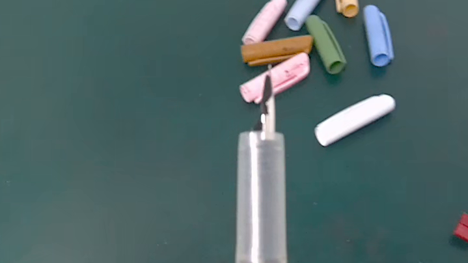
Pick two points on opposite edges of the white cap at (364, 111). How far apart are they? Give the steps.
Physical size ≈ 5.9 cm
Edges: (316, 137), (392, 97)
Size in the image = √((392 − 316)² + (137 − 97)²) = 86 px
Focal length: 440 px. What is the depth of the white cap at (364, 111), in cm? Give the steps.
Distance = focal length × physical size / size in the image = 440 × 5.9 / 86 = 30.2 cm
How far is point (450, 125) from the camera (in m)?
0.30
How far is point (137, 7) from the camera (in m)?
0.41
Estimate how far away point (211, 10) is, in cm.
40.2
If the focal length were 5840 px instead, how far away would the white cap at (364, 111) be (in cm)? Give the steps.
Distance = focal length × physical size / size in the image = 5840 × 5.9 / 86 = 400.7 cm
